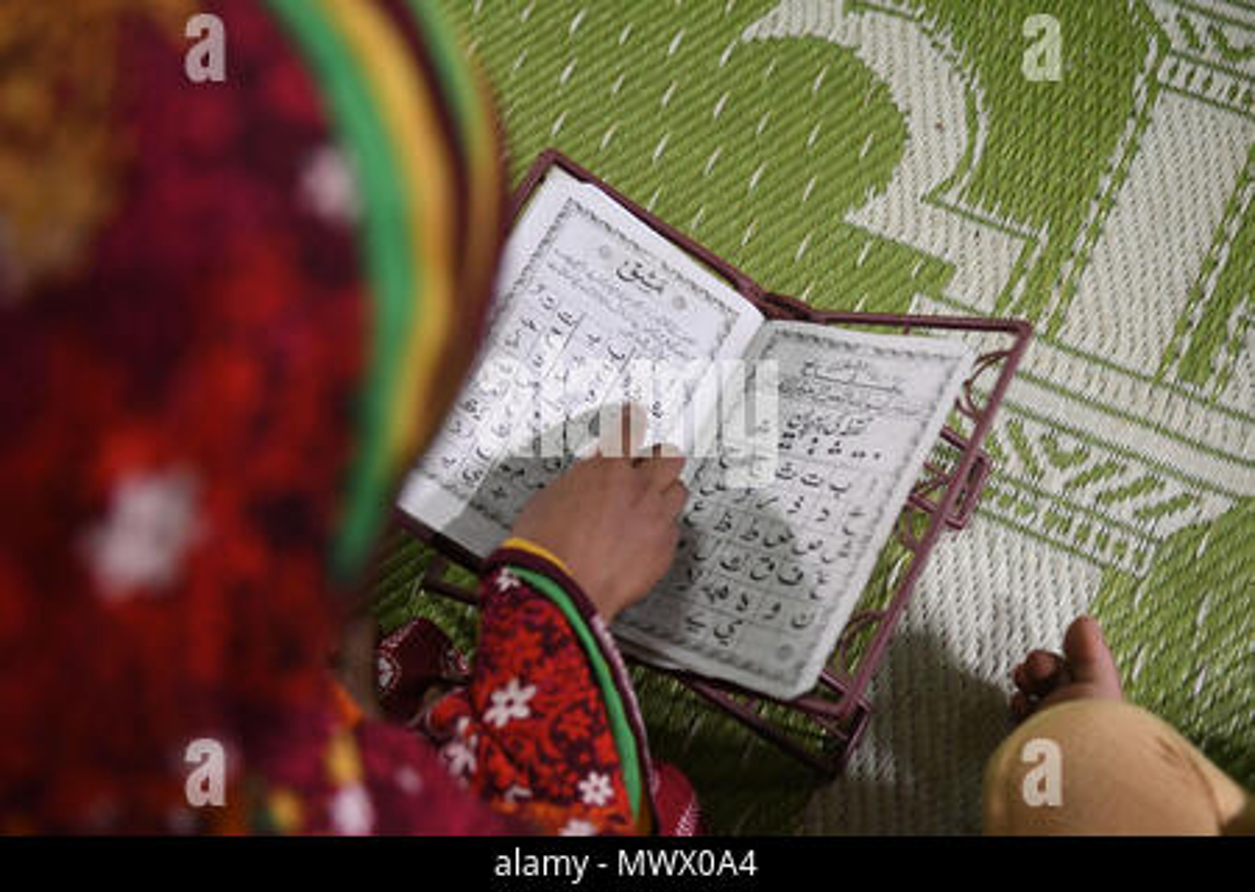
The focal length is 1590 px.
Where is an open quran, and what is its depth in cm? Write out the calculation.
Position in the image: (712, 400)
Edge pixels: (500, 299), (874, 556)
Size in the image = sqrt((874 - 500)^2 + (556 - 299)^2) = 454 px
Actual size ≈ 23.3 cm
Distance from the camera = focal length * actual size / size in the image = 1590 * 23.3 / 454 = 81.6 cm
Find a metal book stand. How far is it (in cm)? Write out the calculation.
Position in the image: (907, 547)
Edge pixels: (796, 754), (857, 313)
Size in the image = sqrt((857 - 796)^2 + (754 - 313)^2) = 445 px
Actual size ≈ 24.5 cm
Distance from the camera = focal length * actual size / size in the image = 1590 * 24.5 / 445 = 87.5 cm
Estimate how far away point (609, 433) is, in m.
0.806
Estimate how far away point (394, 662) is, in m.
0.855
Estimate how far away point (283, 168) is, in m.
0.437
